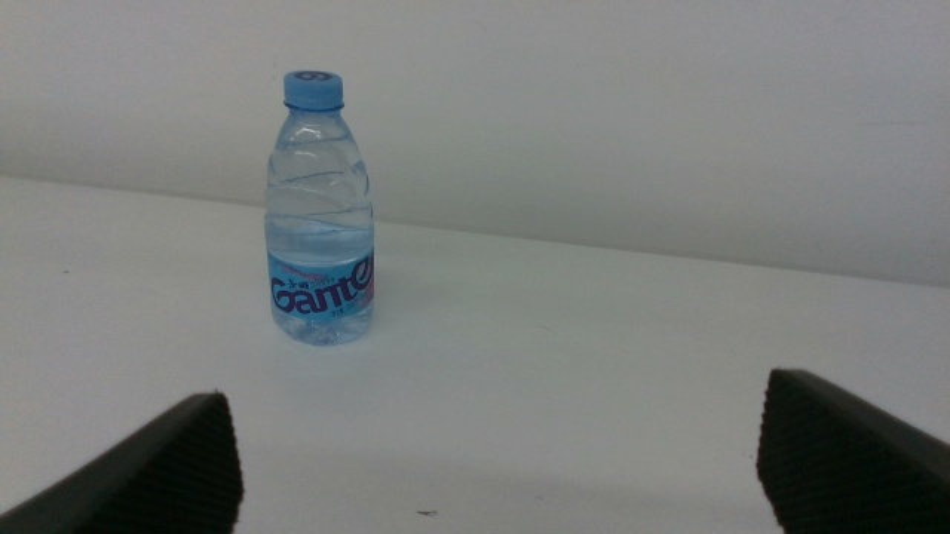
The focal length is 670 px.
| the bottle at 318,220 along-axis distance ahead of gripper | 0.269 metres |
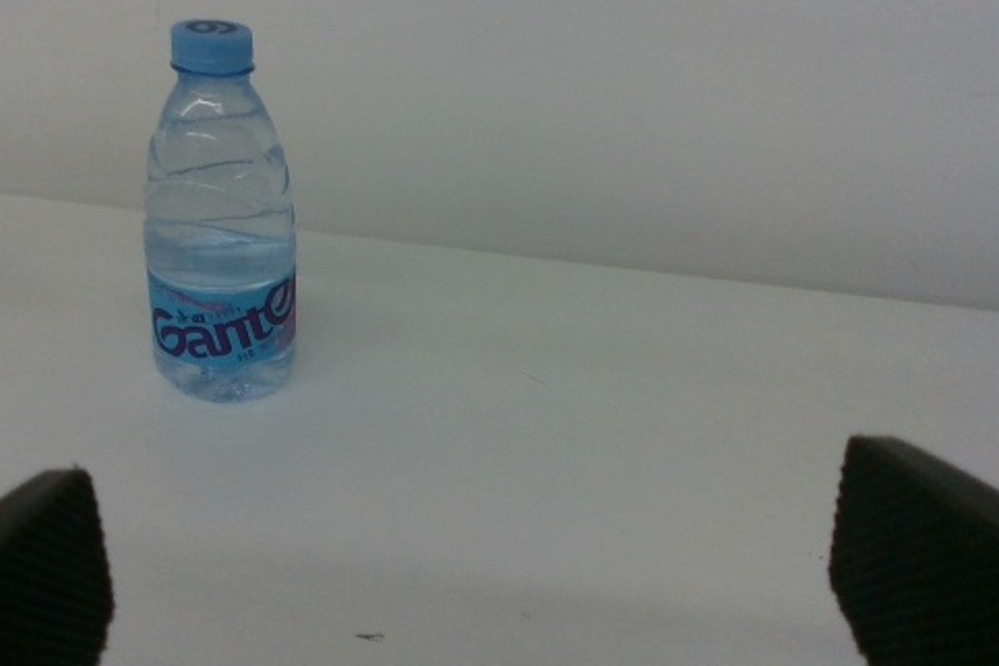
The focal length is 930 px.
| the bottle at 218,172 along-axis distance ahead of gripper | 0.272 metres |
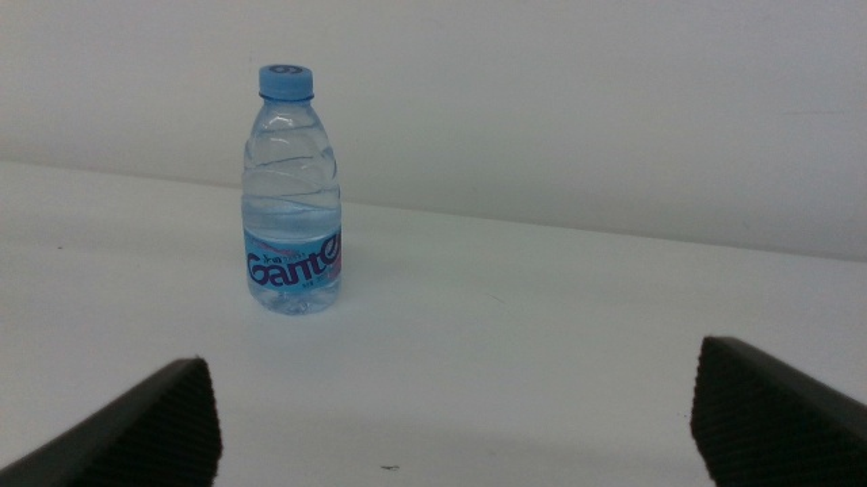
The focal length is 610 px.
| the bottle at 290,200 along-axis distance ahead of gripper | 0.270 metres |
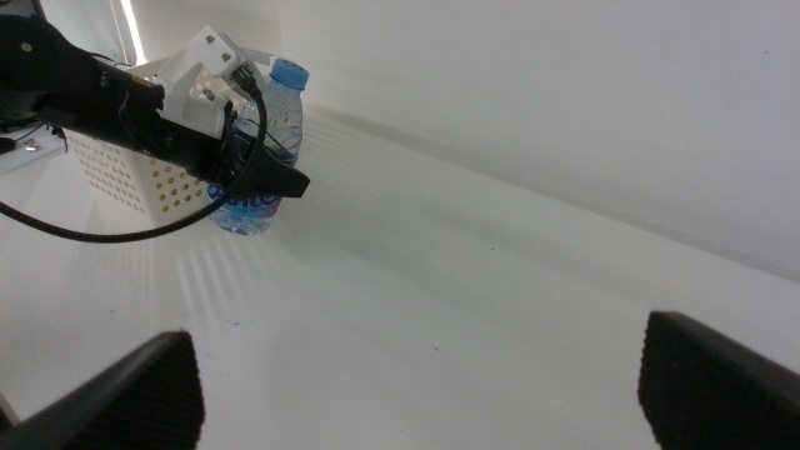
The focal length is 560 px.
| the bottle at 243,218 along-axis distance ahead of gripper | 0.389 metres |
